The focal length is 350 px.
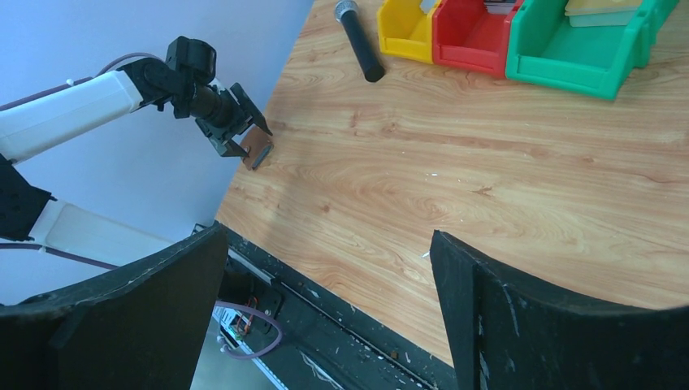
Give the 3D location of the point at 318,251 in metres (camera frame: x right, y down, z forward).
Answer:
(-0.038, 0.095, 0.572)

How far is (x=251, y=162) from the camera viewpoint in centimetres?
78.4

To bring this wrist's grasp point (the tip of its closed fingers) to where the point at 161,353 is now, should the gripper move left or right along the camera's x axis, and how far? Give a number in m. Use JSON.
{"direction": "left", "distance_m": 0.044}

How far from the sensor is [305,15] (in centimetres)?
94.6

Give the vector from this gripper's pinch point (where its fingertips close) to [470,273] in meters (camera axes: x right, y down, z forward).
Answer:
(0.044, 0.006, -0.047)

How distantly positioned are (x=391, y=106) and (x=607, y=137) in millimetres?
306

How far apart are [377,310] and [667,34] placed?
1.465 ft

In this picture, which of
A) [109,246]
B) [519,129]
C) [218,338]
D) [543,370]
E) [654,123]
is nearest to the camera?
[543,370]

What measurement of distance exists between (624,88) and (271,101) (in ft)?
2.23

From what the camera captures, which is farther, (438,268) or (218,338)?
(218,338)

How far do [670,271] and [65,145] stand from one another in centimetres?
90.0

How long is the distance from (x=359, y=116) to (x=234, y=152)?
264 mm

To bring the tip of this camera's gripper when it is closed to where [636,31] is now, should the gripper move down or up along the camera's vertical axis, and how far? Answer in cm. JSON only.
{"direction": "up", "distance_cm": 16.2}

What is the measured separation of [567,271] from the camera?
34.3cm

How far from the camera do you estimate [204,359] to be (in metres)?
0.66

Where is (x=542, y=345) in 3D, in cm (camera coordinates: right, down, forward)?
(3.9, 2.9, 6.6)

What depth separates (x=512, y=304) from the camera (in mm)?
78

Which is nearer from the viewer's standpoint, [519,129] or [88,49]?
[519,129]

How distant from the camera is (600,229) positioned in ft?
1.11

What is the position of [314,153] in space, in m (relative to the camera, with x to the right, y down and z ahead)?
(-0.050, -0.076, 0.667)

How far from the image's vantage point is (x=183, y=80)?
0.56m

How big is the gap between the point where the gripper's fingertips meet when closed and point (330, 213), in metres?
0.44

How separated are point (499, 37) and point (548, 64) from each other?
12.8 centimetres

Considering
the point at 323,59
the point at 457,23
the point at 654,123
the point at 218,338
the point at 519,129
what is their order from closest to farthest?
the point at 654,123
the point at 519,129
the point at 457,23
the point at 218,338
the point at 323,59

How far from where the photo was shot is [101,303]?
2.85 inches

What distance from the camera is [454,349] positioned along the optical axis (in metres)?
0.12

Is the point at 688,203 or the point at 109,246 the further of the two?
the point at 109,246
